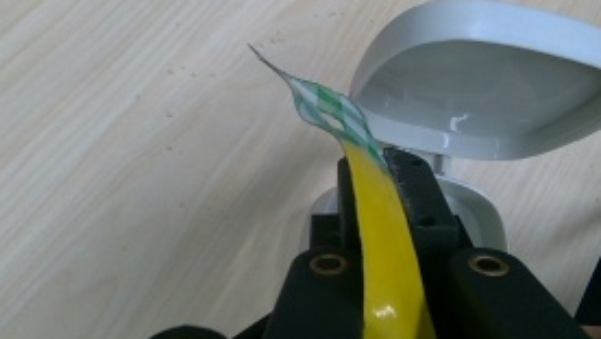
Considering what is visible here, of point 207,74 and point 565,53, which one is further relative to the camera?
point 207,74

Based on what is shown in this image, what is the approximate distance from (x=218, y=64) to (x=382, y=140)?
144 millimetres

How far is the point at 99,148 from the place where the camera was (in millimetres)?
263

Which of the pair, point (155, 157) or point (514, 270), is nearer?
point (514, 270)

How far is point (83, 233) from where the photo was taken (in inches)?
9.99

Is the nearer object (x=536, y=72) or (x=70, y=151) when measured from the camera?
(x=536, y=72)

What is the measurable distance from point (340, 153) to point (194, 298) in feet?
0.374

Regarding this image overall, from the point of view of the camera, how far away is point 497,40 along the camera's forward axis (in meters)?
0.104

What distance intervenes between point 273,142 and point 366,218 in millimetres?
200

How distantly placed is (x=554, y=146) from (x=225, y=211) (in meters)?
0.171

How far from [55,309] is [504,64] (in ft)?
0.773

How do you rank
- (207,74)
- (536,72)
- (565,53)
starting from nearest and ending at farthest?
(565,53), (536,72), (207,74)

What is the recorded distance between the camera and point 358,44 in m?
0.296

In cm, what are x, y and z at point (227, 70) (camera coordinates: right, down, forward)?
(-4.2, -5.8, 28.1)

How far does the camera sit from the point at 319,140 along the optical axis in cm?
28.0

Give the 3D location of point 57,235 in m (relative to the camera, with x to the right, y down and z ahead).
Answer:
(-0.123, 0.034, 0.252)

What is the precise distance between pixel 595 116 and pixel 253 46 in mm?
200

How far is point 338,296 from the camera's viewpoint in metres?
0.066

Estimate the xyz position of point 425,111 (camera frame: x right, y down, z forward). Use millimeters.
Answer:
(44, -20, 164)

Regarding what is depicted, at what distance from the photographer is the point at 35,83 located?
10.47 inches

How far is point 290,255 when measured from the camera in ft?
0.868

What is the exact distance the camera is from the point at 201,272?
0.844 ft

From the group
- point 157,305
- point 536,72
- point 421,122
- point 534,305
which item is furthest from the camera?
point 157,305
